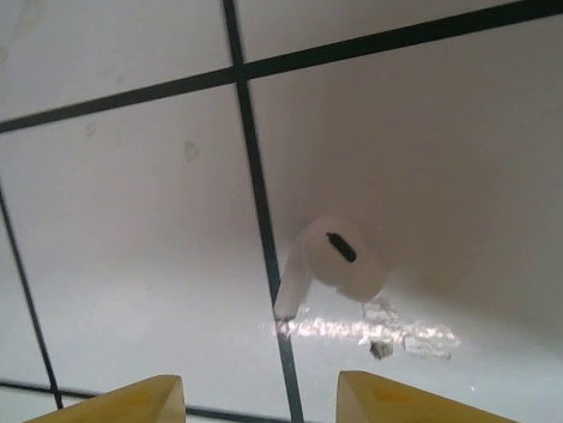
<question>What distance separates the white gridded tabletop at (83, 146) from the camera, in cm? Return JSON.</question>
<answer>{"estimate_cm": 14.0}</answer>
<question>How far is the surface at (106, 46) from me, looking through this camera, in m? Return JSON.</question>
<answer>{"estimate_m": 0.129}</answer>
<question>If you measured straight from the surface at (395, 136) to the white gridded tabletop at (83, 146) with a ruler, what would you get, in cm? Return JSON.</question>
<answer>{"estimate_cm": 9.2}</answer>
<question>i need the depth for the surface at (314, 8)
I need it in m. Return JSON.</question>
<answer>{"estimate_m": 0.107}</answer>
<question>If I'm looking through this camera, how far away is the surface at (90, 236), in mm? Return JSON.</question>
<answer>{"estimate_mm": 148}</answer>
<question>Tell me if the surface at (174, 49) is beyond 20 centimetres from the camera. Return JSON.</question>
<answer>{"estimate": false}</answer>
